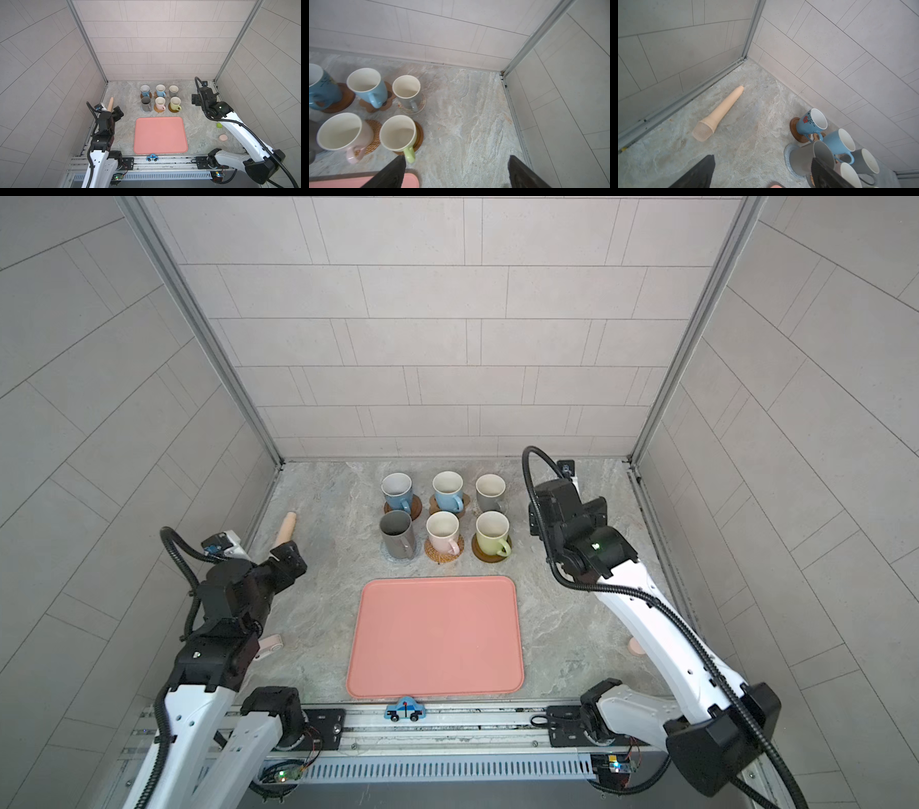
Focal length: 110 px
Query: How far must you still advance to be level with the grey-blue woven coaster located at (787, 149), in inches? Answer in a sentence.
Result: In the gripper's forward direction, the gap from the tips to the grey-blue woven coaster located at (787, 149) measures 8.4 inches.
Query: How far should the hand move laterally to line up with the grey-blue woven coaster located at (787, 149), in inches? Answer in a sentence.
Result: The horizontal offset in the image from the tool tip to the grey-blue woven coaster located at (787, 149) is 3.7 inches right.
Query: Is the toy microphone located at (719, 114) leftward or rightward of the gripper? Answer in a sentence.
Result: For alignment with the toy microphone located at (719, 114), the direction of travel is left.
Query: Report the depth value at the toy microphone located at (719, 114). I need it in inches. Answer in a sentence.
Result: From the lens, the toy microphone located at (719, 114) is about 12.7 inches away.
